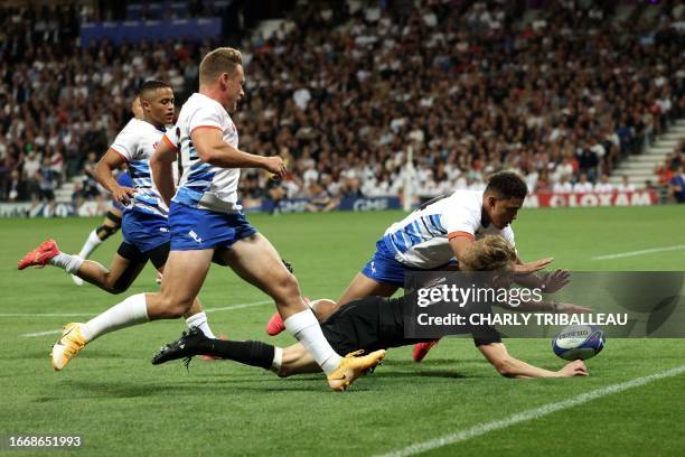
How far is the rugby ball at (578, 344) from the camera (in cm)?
1750.0
